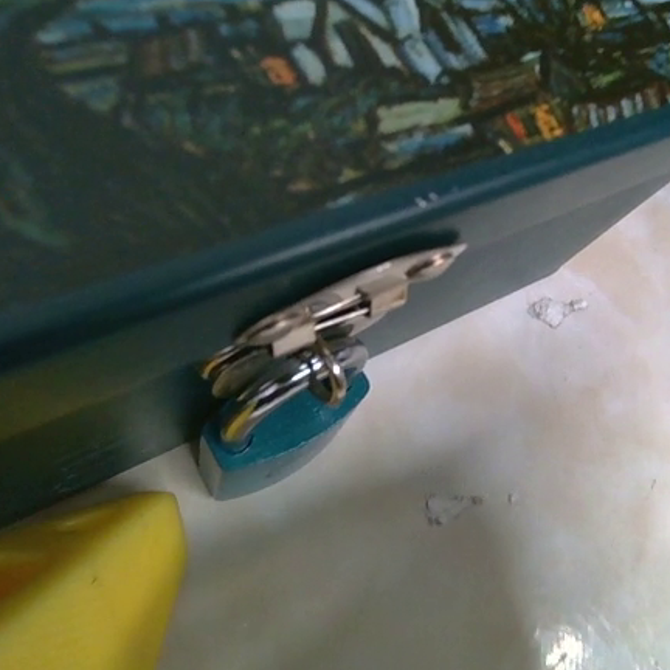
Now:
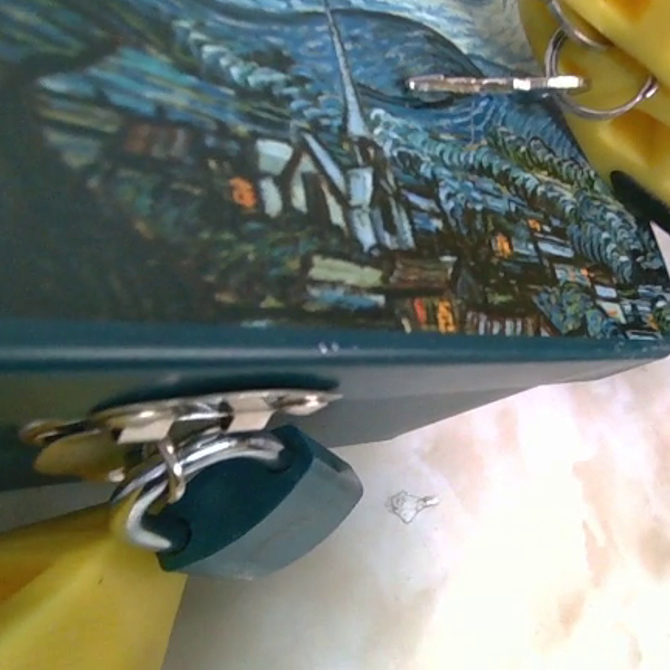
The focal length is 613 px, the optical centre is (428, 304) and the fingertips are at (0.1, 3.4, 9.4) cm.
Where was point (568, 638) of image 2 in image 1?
out of view
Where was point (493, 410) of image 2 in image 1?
[642, 210]
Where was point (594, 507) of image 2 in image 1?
out of view
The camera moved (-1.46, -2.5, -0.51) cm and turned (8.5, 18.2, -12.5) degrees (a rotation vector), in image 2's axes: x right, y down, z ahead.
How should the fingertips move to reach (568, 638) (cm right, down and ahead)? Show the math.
Same point in image 1: out of view, so can't triangulate
Depth ≈ 16.8 cm
Right of the camera ≈ 3.9 cm
Down from the camera ≈ 9.3 cm
Offset = (right, down, depth) - fingertips = (3.9, 9.3, 16.8) - (0.1, 3.4, 9.4) = (3.8, 5.9, 7.4) cm
If I closed now, would that point be between the fingertips? no
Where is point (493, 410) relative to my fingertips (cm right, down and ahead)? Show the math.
Same point in image 1: (642, 210)
Lens distortion: small
Corrected for the turn = (642, 210) rotated by (-8.5, -18.2, 12.5) degrees = (444, 329)
Parallax in y = 329 - 410 = -81 px
Pixels from centre = 329 - 304 = 25 px
Depth = (focal length × move down - pixels from centre × move ahead) / parallax = (613 × (-2.5) - 25 × (-0.51)) / (-81) = (-1532.5 - (-12.75)) / (-81) = -1519.75 / (-81) = 18.8 cm
Right of the camera = (x - centre x) × depth / focal length = (493 - 428) × 18.8 / 613 = 2.0 cm
Down from the camera = (y - centre y) × depth / focal length = (410 - 304) × 18.8 / 613 = 3.3 cm
Offset = (right, down, depth) - fingertips = (2.0, 3.3, 18.8) - (0.1, 3.4, 9.4) = (1.9, -0.1, 9.4) cm
If I closed now, would that point be between the fingertips? no
